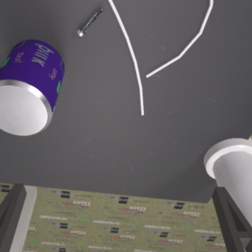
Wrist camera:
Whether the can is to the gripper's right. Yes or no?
no
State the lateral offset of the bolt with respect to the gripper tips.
left by 1.5 inches
